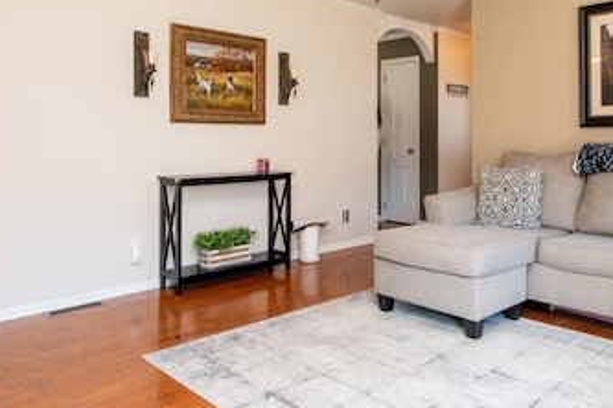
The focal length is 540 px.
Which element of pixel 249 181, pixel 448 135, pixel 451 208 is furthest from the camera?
pixel 448 135

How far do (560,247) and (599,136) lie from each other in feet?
3.99

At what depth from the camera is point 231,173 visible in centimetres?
456

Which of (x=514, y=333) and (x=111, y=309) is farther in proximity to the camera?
(x=111, y=309)

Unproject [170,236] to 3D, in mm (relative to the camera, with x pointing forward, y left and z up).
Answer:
(4250, 974, -220)

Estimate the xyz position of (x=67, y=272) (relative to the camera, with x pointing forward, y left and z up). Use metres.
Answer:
(3.90, 1.53, -0.43)

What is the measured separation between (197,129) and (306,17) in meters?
1.50

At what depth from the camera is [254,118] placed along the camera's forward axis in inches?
184

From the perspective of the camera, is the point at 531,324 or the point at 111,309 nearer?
the point at 531,324

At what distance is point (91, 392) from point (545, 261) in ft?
8.29

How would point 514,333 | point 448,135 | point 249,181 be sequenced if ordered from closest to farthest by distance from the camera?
point 514,333, point 249,181, point 448,135

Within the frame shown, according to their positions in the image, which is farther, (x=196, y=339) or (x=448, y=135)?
(x=448, y=135)

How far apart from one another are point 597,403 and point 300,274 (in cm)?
269

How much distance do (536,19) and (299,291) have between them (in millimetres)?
2898

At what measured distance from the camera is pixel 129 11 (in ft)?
13.0

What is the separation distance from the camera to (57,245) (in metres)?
3.85

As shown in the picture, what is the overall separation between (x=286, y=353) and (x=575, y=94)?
115 inches

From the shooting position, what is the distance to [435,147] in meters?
6.54

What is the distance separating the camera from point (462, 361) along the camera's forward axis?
106 inches

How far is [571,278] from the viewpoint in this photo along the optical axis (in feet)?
10.1

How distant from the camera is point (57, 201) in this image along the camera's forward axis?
382cm

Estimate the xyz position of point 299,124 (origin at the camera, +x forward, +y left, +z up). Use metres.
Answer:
(4.99, 0.04, 0.75)

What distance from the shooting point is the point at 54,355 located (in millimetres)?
3109
